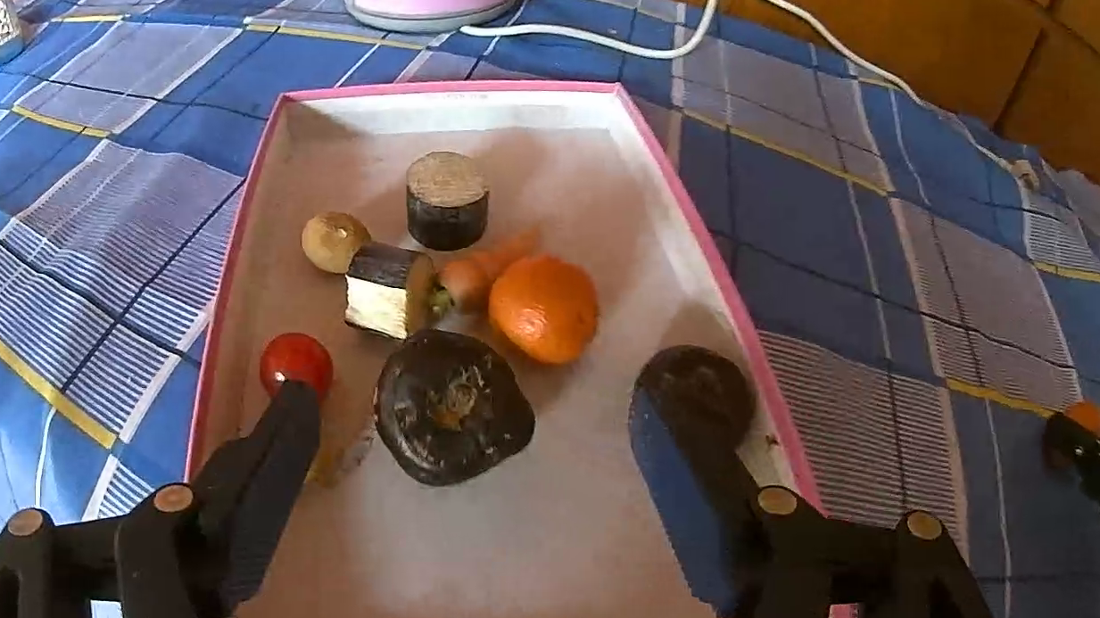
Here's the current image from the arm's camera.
Would moving the yellow-green fruit near x=331, y=237 a bit to the right, as the camera sees it, bring it sideways closer to the smooth round orange fruit near x=544, y=310?

Yes

In the camera image, the smooth round orange fruit near x=544, y=310 is absent from which side of the yellow-green fruit near x=331, y=237: right or left?

Left

